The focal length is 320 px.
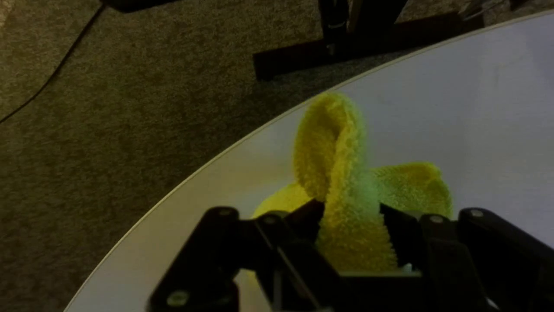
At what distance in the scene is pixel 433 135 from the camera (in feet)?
0.789

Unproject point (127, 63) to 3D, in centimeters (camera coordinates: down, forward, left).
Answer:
(-32.2, 109.0, 51.8)

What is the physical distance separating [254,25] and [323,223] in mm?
980

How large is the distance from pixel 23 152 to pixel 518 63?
4.910ft

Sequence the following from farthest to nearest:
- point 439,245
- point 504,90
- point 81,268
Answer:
1. point 81,268
2. point 504,90
3. point 439,245

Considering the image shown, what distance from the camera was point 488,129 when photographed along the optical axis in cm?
23.4

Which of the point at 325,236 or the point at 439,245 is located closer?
the point at 439,245

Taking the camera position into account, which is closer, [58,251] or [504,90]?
[504,90]

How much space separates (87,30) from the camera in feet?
3.600

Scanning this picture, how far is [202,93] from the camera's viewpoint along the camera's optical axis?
105.5 cm

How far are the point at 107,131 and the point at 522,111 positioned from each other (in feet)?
3.916

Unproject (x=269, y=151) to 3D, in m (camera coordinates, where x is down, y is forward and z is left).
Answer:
(-0.006, 0.262, 0.007)

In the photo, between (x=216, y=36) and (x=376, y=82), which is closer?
(x=376, y=82)

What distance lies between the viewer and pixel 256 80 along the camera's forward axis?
1017 mm

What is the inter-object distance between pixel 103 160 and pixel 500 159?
1208 millimetres

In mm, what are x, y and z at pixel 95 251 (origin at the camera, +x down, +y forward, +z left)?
(350, 1195, 687)

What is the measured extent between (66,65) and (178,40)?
43.6cm

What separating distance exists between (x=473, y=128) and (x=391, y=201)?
0.126 meters

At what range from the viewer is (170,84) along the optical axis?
1.071m

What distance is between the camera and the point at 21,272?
1269 millimetres

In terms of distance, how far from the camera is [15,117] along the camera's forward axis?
118.8 cm

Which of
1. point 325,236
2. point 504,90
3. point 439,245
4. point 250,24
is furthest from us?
point 250,24

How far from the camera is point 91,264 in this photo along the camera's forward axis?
1.205 m
